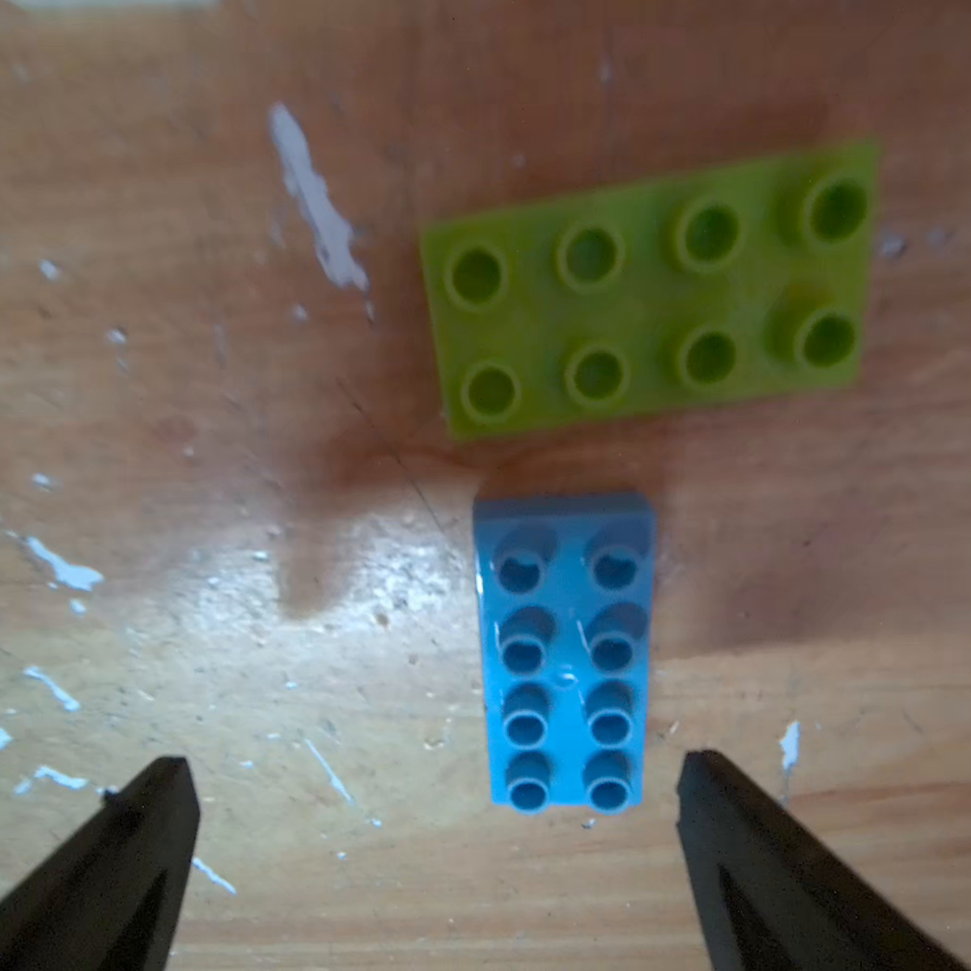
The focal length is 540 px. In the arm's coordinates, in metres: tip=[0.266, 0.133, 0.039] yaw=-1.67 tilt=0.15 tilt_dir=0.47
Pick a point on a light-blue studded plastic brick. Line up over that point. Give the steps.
Light-blue studded plastic brick: pixel (562, 551)
Going straight down, the gripper lands at: (448, 675)
Error right in the picture ≈ 0.020 m
Error up in the picture ≈ 0.035 m
Picture right, in the arm's axes = (cos(yaw), sin(yaw)) = (cos(-1.67), sin(-1.67)) = (-0.099, -0.995)
Picture up, in the arm's axes = (-sin(yaw), cos(yaw)) = (0.995, -0.099)
Move = error right · picture right + error up · picture up = 0.020 · (-0.099, -0.995) + 0.035 · (0.995, -0.099) = (0.033, -0.023) m
New position = tip + move = (0.266, 0.133) + (0.033, -0.023) = (0.299, 0.110) m
Length of the move = √(0.033² + (-0.023)²) = 0.040 m
Lined up before moving (within 0.02 m)? 0.040 ≥ 0.02, so no
